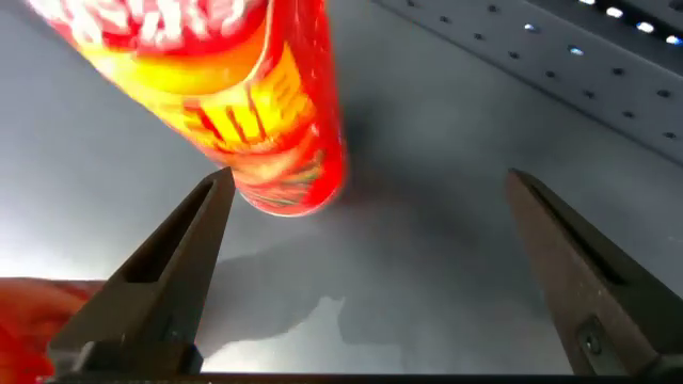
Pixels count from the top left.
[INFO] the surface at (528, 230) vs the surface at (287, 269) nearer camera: the surface at (528, 230)
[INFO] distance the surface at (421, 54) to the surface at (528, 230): 16.9 cm
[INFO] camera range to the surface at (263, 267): 19.9 cm
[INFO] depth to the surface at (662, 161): 21.3 cm
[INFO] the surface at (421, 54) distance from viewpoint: 23.6 cm
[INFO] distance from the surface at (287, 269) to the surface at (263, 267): 1.4 cm
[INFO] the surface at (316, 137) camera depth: 12.9 cm
